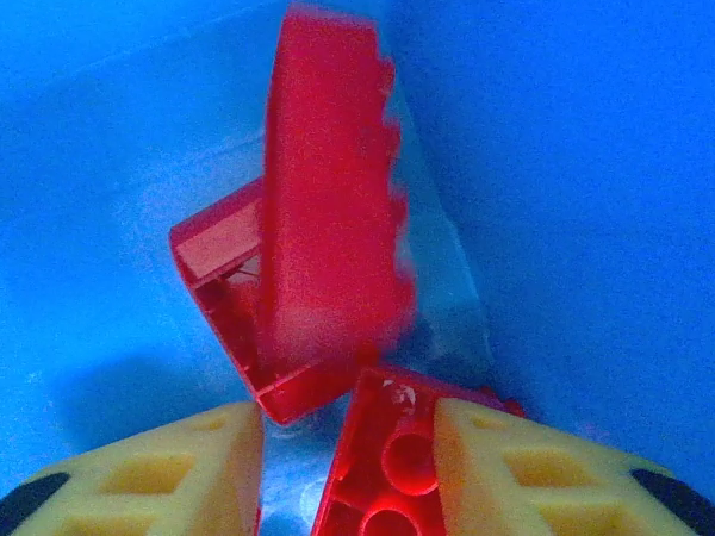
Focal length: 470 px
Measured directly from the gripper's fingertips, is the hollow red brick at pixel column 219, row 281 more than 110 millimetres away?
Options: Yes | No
No
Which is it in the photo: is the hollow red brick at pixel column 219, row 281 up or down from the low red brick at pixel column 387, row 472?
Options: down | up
up
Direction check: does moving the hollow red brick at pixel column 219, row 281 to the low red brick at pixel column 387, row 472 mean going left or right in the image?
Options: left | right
right
